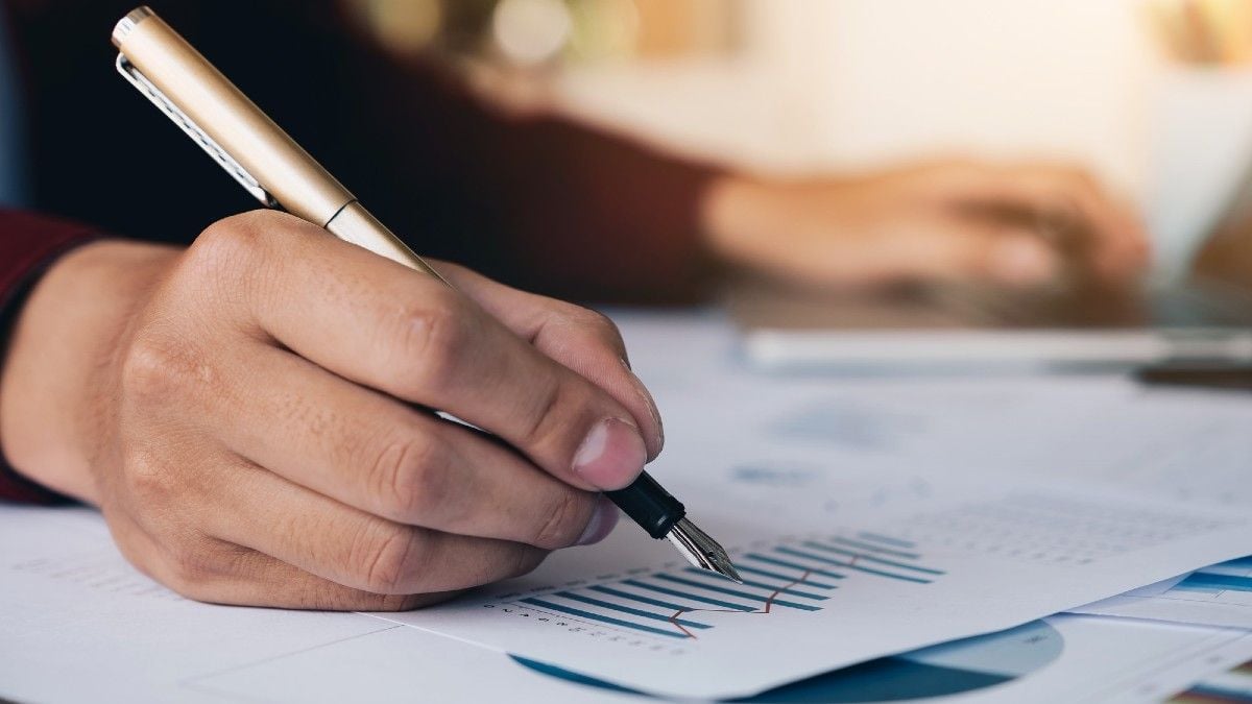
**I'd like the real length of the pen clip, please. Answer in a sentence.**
Tip to tip, the pen clip measures about 0.038 m.

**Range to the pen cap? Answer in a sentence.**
Measured from the camera, the pen cap is 0.320 m away.

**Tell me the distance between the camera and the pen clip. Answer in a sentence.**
In this image, the depth of the pen clip is roughly 0.325 m.

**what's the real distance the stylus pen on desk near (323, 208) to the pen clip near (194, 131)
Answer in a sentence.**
Between the stylus pen on desk near (323, 208) and the pen clip near (194, 131), the distance is 0.028 m.

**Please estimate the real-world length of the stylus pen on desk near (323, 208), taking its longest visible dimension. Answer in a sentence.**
Lengthwise, the stylus pen on desk near (323, 208) comes in at around 0.143 m.

